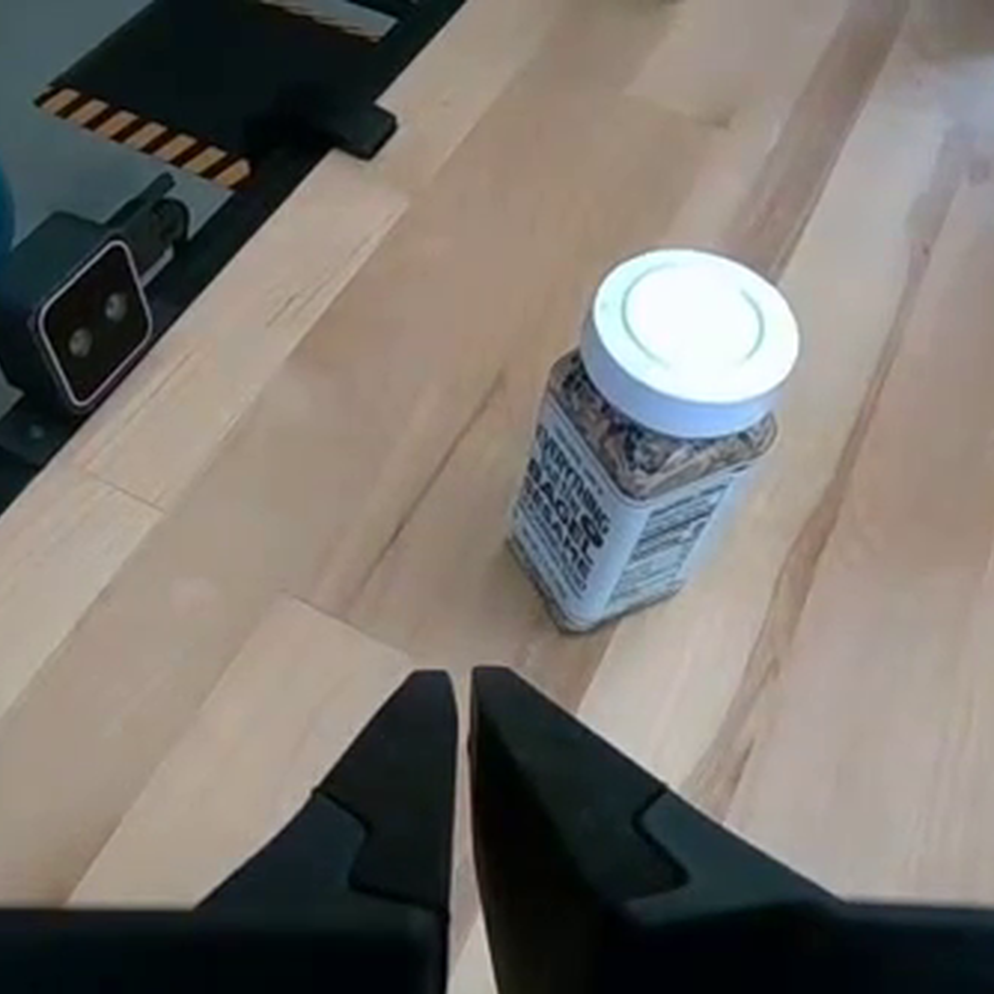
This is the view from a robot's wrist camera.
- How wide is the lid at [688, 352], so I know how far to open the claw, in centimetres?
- 4.2 centimetres
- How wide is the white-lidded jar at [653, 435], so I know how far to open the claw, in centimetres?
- 5.1 centimetres
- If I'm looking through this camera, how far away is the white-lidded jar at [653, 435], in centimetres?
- 20.8 centimetres
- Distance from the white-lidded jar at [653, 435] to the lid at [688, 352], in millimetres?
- 19 millimetres
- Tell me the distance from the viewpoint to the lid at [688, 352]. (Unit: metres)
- 0.201 metres
